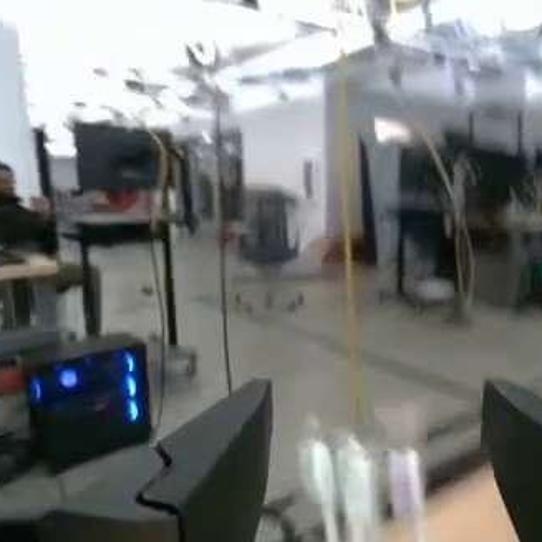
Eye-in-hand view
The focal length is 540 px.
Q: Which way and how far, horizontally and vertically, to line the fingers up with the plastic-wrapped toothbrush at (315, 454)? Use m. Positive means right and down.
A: -0.016, 0.122
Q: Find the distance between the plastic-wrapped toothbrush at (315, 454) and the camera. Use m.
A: 0.292
